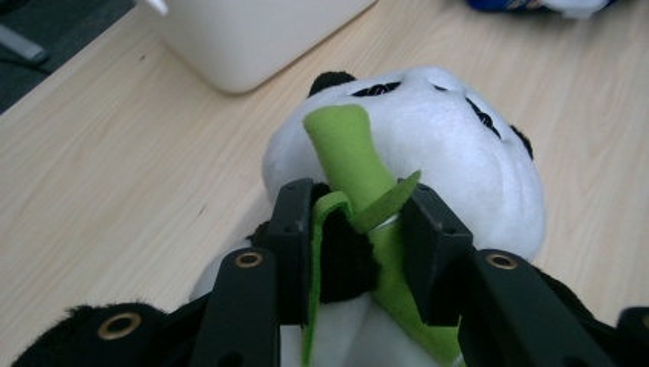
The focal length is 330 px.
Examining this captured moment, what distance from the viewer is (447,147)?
9.9cm

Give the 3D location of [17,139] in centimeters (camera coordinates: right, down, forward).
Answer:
(-30.9, -4.4, 33.2)

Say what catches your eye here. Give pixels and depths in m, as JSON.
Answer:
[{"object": "green felt bamboo stalk", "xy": [352, 164], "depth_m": 0.095}]

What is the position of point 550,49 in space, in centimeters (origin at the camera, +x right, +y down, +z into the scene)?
(24.1, -14.4, 35.3)

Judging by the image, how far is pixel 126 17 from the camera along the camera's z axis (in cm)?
40.6

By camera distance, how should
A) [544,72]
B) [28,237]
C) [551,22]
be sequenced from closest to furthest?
[28,237] → [544,72] → [551,22]

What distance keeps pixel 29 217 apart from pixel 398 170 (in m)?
0.345

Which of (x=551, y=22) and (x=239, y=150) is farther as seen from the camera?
(x=551, y=22)

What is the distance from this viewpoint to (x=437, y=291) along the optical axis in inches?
3.01

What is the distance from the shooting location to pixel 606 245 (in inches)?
10.26

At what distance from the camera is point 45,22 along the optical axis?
60.86 inches

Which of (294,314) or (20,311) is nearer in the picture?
(294,314)

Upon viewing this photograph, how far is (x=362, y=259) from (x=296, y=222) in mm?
25

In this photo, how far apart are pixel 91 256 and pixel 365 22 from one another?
0.362 meters

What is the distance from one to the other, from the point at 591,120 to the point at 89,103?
50.3 centimetres

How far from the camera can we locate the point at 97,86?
0.359 m

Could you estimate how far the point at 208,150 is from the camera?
0.316m

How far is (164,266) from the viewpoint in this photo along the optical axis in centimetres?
26.9
